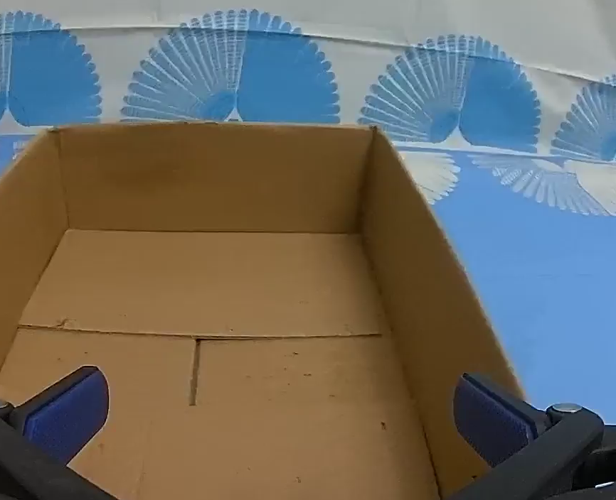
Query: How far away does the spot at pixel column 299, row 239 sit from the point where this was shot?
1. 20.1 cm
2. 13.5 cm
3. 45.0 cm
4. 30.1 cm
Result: 3.
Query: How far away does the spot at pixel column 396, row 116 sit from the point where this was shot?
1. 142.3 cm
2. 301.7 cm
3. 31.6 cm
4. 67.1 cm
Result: 4.
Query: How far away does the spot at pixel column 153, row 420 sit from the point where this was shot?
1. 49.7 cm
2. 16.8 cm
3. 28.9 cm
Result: 3.
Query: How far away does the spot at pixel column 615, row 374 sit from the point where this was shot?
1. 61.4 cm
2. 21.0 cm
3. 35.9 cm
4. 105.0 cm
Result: 3.
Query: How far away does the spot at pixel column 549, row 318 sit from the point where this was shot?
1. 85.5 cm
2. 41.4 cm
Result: 2.
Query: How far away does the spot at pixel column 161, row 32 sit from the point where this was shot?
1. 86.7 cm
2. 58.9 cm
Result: 2.
